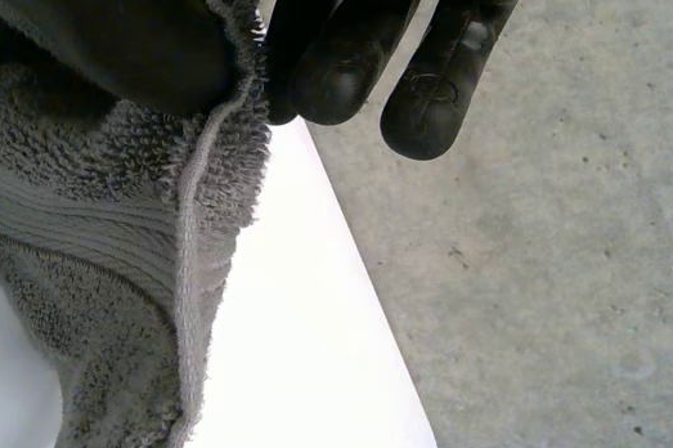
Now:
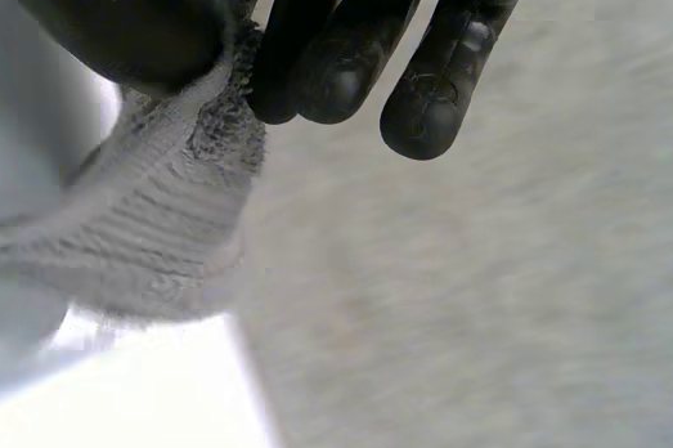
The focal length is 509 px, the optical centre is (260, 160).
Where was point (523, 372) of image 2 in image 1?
out of view
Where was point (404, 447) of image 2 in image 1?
[550, 365]
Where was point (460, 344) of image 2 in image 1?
[617, 259]
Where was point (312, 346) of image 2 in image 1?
[447, 266]
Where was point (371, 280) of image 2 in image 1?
[513, 194]
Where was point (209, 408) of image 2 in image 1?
[352, 325]
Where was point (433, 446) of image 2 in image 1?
[583, 364]
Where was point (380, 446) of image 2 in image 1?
[522, 364]
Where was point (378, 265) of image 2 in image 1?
[522, 179]
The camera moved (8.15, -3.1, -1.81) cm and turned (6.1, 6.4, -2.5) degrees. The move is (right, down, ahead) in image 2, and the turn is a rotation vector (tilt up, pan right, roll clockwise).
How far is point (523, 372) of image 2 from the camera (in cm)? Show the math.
Match in image 1: out of view, so can't triangulate
Estimated depth: about 54.0 cm
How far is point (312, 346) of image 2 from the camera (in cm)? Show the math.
Match in image 1: (447, 266)
Lens distortion: small
With the camera's turn undone = (447, 266) rotated by (-6.1, -6.4, 2.5) degrees = (383, 326)
Disparity in x = 383 - 312 = 71 px
Pixels from centre = 383 - 260 = 123 px
Depth = (focal length * move right - pixels from centre * move ahead) / disparity = (509 * 8.15 - 123 * (-1.81)) / 71 = (4148.35 - (-222.63)) / 71 = 4370.98 / 71 = 61.6 cm
